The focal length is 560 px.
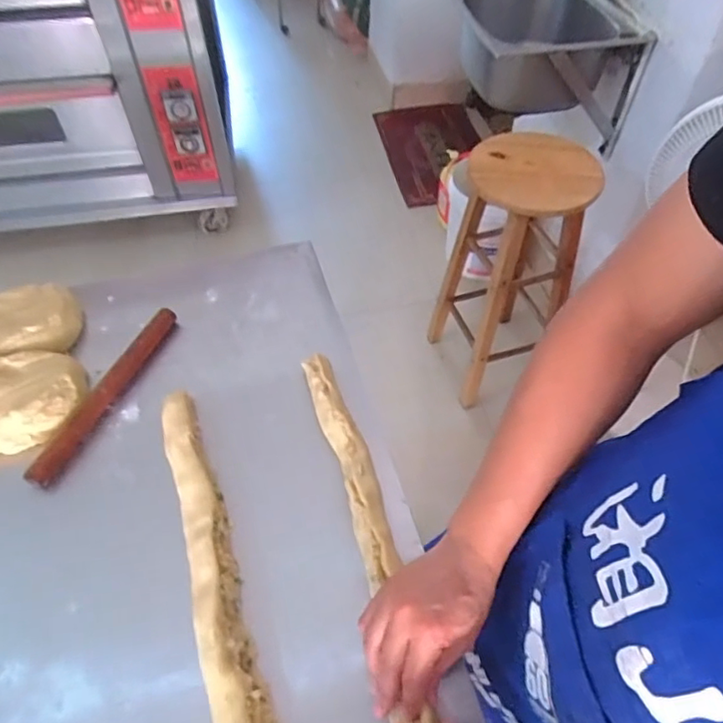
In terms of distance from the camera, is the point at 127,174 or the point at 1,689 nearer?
the point at 1,689

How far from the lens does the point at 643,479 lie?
1.225ft

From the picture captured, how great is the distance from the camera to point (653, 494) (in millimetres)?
353

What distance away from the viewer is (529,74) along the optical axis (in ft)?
4.093

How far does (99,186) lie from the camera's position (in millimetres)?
1867

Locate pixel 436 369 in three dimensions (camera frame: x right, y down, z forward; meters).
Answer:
(0.232, 0.024, 1.724)

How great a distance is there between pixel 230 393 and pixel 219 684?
38.6cm

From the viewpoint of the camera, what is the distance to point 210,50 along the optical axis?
1892 mm

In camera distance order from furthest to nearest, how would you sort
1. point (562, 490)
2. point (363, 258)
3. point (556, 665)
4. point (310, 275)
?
point (363, 258) > point (310, 275) > point (562, 490) > point (556, 665)

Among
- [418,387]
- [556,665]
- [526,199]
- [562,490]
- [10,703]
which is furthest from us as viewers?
[418,387]

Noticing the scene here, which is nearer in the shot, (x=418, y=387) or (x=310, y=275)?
(x=310, y=275)

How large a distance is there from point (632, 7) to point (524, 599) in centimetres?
134.6

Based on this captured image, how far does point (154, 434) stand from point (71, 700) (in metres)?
0.284

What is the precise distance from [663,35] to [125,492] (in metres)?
1.351

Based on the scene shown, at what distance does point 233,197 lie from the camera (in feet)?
6.383

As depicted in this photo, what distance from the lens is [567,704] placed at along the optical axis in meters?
0.423

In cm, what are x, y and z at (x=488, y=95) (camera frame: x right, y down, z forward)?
(29.5, -61.9, 127.8)

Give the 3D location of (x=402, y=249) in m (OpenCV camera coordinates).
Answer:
(0.156, -0.431, 2.128)

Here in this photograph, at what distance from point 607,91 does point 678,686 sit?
4.518 feet

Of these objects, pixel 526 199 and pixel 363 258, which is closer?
pixel 526 199

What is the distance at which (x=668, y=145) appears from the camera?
3.358 ft

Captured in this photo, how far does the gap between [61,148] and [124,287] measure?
47.98 inches

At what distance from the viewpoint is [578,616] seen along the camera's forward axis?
1.310 ft
